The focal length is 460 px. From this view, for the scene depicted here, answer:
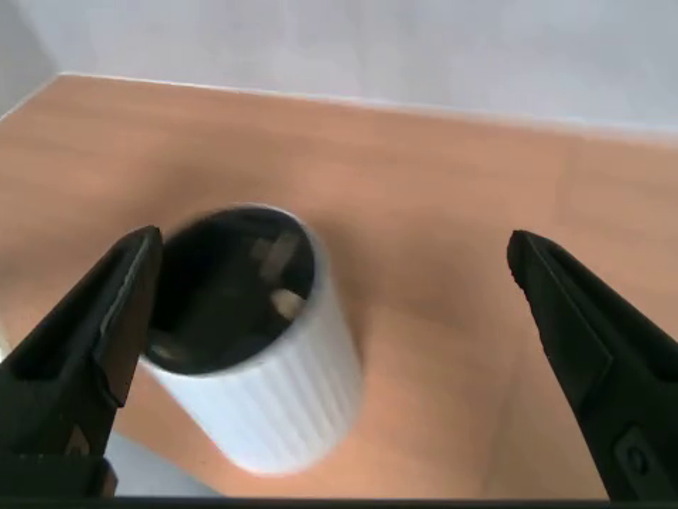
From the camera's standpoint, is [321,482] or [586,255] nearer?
[321,482]

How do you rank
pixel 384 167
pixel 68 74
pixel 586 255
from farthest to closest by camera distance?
pixel 68 74 > pixel 384 167 > pixel 586 255

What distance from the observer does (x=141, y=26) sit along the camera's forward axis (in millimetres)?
794

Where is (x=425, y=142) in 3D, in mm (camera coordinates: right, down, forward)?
(125, -163, 679)

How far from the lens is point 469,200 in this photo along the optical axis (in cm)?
60.6

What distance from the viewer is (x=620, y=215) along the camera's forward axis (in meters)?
0.552

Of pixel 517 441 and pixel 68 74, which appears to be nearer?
pixel 517 441

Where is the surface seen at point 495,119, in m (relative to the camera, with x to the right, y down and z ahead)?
(0.211, -0.183, 0.640)

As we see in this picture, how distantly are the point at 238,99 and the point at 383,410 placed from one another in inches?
24.47

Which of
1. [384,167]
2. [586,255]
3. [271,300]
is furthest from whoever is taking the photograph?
[384,167]

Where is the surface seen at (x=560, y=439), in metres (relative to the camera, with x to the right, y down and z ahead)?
(0.184, 0.155, 0.397)

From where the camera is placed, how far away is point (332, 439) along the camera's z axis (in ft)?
1.325

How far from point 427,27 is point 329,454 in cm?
51.0

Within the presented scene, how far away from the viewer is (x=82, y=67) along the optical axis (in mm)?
959

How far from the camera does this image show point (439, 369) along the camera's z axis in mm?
454

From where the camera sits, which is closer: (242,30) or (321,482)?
(321,482)

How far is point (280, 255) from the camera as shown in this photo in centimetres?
31.7

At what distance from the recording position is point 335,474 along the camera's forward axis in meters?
0.402

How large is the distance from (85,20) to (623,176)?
3.110ft

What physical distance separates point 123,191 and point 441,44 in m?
0.545

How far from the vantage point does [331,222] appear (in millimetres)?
617

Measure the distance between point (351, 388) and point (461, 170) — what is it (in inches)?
14.49

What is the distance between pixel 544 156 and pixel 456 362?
1.094 ft
